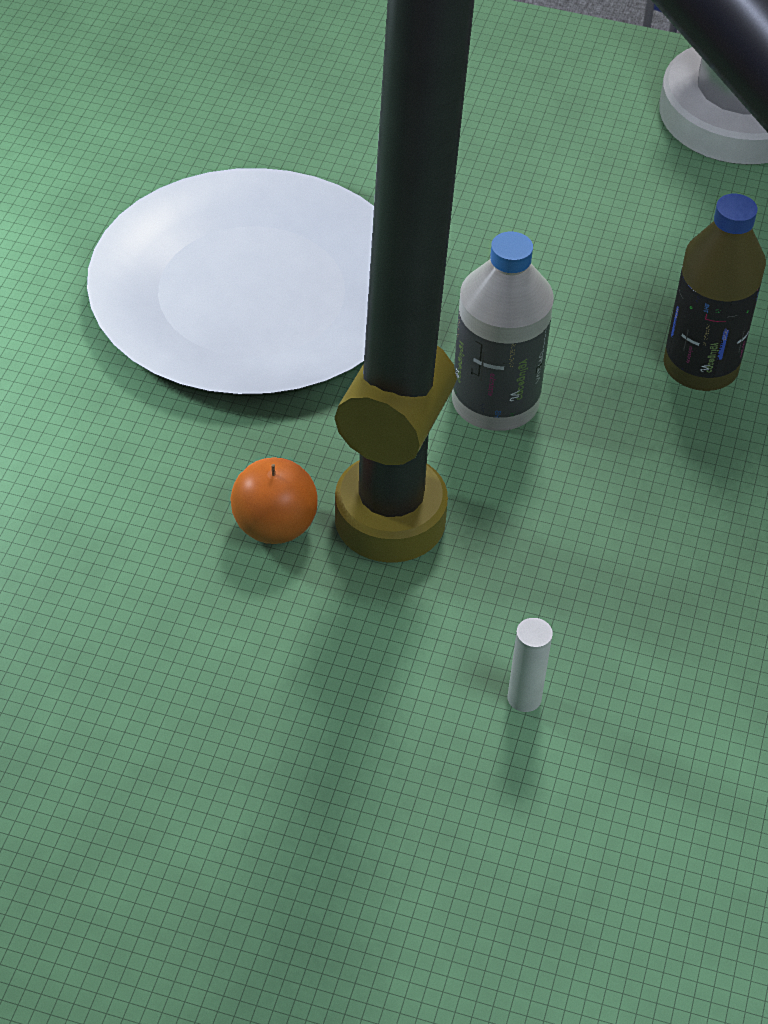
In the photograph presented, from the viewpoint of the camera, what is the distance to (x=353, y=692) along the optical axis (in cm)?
129.0

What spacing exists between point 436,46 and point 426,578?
17.59 inches

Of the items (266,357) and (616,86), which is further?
(616,86)

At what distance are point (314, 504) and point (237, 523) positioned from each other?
0.190ft

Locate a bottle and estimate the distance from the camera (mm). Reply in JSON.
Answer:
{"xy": [716, 298], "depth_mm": 1406}

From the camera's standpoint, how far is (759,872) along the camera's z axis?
121.0cm

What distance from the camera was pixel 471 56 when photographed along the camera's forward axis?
174.8cm

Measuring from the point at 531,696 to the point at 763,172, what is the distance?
619 millimetres

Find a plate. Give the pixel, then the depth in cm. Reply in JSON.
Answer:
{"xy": [238, 280], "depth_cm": 154.1}

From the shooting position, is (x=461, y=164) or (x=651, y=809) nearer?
(x=651, y=809)

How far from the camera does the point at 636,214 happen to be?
161.3 centimetres

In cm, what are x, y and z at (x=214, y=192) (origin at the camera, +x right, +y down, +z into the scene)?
(-14.4, -27.2, 159.4)

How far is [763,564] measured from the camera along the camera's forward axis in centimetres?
137.2

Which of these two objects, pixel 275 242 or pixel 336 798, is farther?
pixel 275 242

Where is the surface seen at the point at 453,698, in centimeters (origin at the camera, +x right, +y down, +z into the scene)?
(4.8, 12.8, 128.9)

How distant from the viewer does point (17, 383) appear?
146.6cm

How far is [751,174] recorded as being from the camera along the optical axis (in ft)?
5.418

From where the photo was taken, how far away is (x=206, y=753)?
1255mm

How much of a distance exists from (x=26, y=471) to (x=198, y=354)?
171 mm
